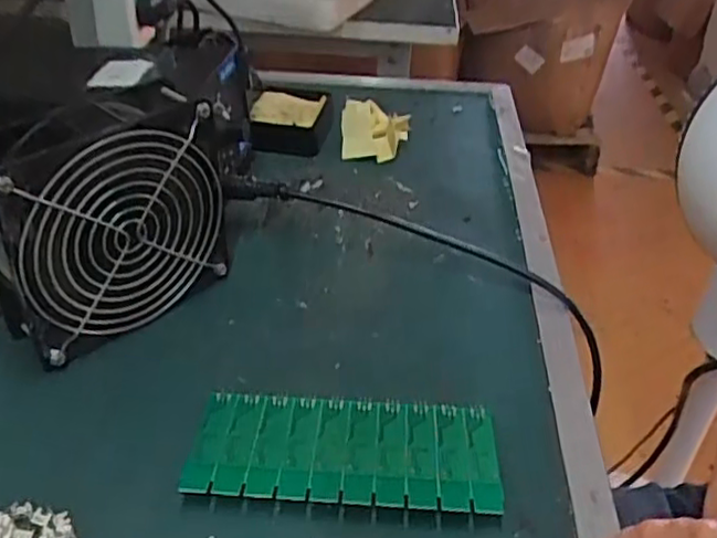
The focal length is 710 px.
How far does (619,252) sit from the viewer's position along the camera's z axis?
182.8cm

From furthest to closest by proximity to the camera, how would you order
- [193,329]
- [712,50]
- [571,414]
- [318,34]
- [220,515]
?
1. [712,50]
2. [318,34]
3. [193,329]
4. [571,414]
5. [220,515]

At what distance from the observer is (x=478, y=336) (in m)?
0.41

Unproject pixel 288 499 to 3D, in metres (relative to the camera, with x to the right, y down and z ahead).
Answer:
(-0.030, 0.098, 0.309)

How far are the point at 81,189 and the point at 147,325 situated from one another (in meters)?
0.09

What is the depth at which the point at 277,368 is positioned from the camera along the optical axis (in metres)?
0.39

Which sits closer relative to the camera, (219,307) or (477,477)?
(477,477)

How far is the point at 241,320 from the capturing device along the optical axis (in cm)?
41.1

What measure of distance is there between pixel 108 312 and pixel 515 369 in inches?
8.65

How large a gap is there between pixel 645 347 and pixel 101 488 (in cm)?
143.2

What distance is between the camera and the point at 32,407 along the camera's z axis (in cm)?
35.6

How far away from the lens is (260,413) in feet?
1.14

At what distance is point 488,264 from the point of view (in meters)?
0.44

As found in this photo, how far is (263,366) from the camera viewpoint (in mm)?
385

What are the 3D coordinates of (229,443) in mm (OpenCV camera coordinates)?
(-59, 80, 331)

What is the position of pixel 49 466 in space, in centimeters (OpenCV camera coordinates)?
(-13.8, 8.8, 32.6)

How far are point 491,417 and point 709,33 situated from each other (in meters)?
2.59

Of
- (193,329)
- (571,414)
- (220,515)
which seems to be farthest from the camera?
(193,329)

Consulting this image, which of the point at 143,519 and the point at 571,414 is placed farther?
the point at 571,414

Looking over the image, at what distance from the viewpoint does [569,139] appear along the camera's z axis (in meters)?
2.08

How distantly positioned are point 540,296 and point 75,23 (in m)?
0.46

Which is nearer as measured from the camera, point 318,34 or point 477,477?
point 477,477

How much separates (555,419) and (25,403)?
0.26m
